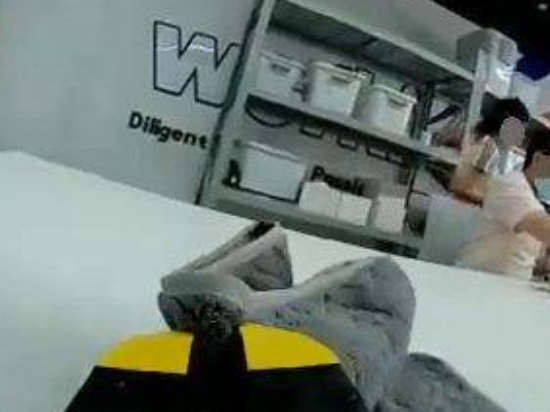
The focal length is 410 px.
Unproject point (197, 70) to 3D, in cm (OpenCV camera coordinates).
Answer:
(-35.9, -63.3, 183.6)

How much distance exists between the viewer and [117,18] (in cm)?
171.6

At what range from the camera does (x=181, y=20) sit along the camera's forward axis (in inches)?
70.13

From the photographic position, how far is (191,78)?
6.026ft

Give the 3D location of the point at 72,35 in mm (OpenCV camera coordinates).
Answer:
(-964, -808, 1684)

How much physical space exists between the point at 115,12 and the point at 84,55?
0.853 feet

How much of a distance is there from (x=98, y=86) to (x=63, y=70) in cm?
20.1

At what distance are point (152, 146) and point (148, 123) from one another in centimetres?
11.1

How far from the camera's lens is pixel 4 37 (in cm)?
159.3

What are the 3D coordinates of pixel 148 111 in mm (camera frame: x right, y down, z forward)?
(-587, -436, 1820)

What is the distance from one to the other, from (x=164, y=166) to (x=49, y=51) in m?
0.813

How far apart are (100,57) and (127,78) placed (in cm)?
17.6

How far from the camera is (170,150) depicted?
186.2cm

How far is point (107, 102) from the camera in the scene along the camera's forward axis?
1.773 meters

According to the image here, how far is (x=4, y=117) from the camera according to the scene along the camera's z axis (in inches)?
65.64

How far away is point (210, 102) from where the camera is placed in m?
1.868

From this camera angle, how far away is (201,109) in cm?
186.4
